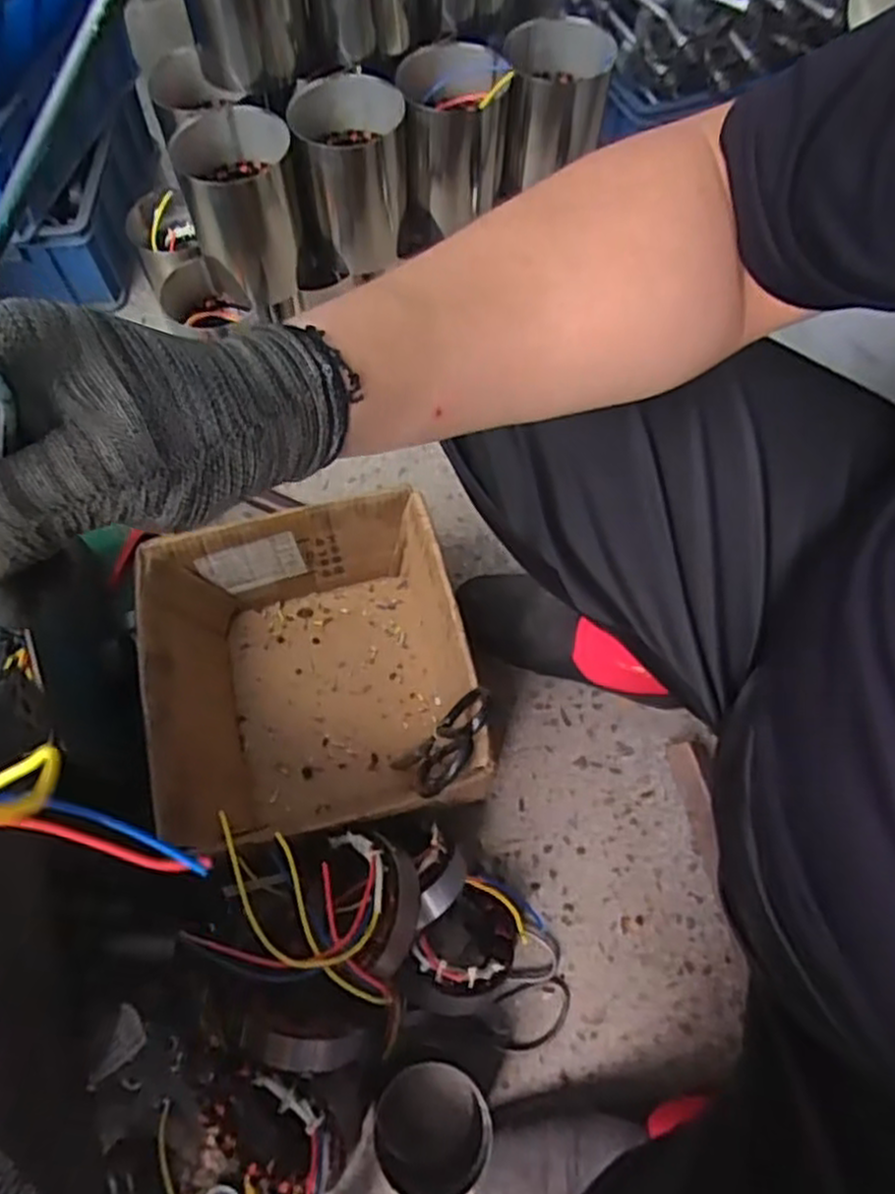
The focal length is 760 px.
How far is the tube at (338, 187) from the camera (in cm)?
86.1
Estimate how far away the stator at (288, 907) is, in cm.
56.3
